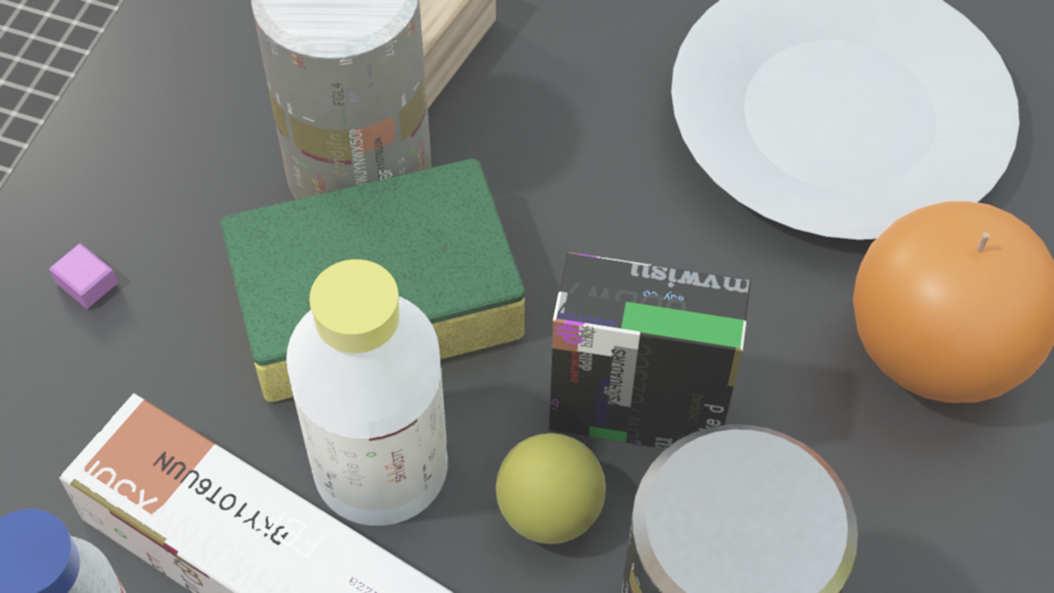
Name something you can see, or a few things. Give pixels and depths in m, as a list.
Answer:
- block (83, 276): 0.692 m
- box (644, 350): 0.601 m

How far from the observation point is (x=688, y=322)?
0.594 meters

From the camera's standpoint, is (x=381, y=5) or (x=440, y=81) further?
(x=440, y=81)

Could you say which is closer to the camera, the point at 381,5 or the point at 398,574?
the point at 398,574

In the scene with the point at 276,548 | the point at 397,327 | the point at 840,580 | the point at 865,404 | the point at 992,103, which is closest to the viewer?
the point at 840,580

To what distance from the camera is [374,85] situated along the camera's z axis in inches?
25.25

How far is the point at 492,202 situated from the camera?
685mm

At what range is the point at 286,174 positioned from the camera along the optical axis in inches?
28.40

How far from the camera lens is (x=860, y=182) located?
0.733 metres

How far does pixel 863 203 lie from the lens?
72.0cm

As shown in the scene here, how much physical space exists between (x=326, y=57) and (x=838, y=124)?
257mm

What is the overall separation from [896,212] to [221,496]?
31.8 centimetres

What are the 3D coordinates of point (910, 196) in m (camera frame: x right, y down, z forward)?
(0.171, -0.045, 0.721)

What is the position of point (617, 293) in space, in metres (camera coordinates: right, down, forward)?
(0.034, -0.001, 0.601)

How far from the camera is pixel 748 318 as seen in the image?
0.699m

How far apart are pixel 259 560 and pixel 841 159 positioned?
32.4cm

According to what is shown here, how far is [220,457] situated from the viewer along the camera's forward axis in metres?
0.618

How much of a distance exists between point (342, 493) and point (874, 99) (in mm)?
318
